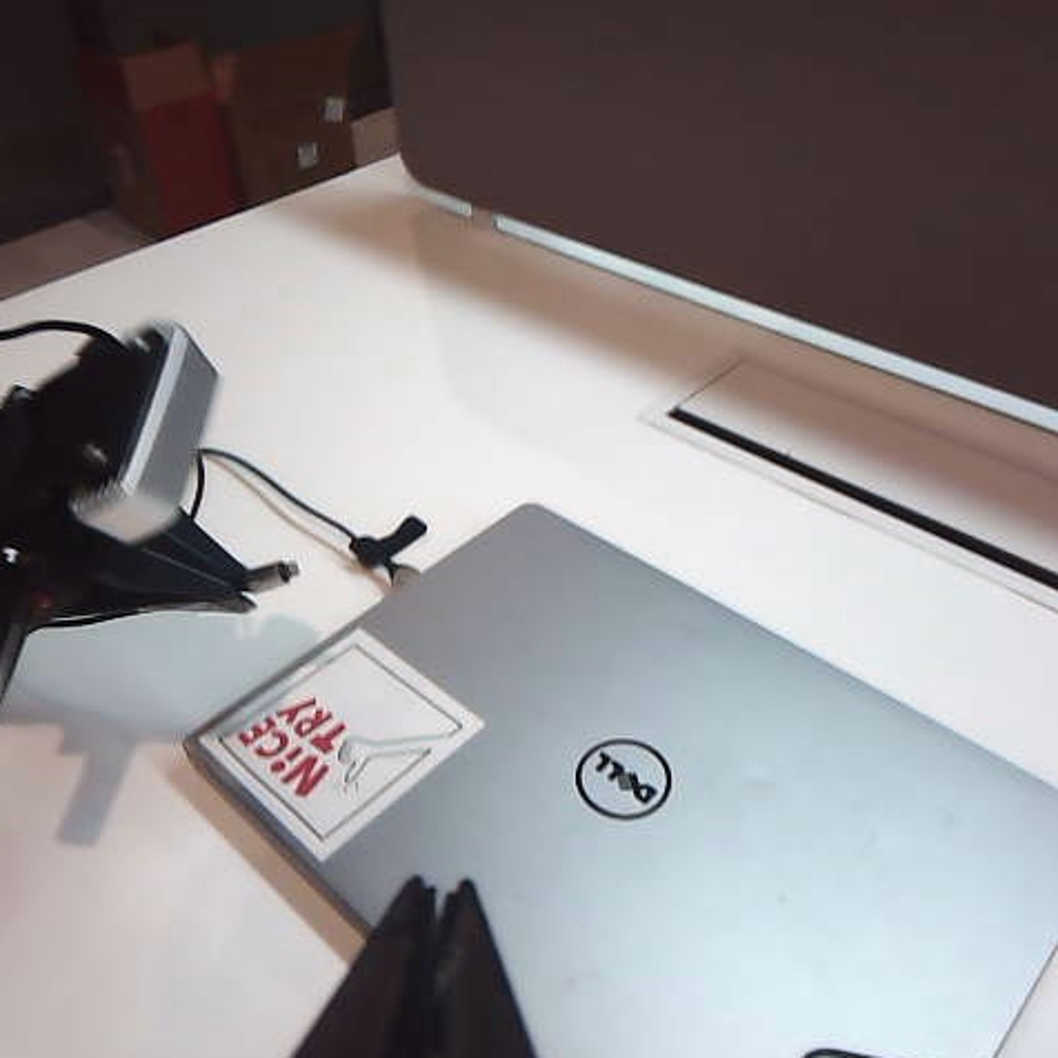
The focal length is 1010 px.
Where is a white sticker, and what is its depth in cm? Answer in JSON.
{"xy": [356, 727], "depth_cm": 45.1}
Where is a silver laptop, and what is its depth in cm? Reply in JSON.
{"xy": [732, 856], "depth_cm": 39.7}
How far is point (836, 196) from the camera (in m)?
0.649
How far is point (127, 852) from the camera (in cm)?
42.7
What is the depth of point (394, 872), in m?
0.396
